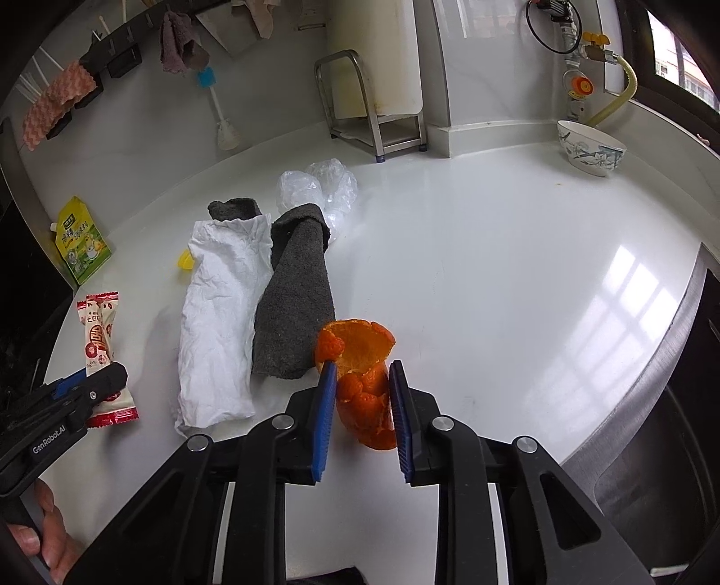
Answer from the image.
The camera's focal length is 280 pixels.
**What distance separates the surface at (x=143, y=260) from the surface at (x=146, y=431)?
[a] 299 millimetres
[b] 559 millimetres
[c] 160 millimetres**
[a]

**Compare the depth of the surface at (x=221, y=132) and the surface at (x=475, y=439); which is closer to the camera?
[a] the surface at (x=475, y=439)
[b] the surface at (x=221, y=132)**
[a]

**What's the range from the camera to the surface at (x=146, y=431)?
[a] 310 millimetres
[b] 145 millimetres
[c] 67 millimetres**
[b]

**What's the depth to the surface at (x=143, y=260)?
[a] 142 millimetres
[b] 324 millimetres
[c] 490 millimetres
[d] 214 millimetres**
[b]

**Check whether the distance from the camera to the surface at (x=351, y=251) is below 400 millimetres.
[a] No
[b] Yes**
[b]

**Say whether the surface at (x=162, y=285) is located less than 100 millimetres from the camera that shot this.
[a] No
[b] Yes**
[a]

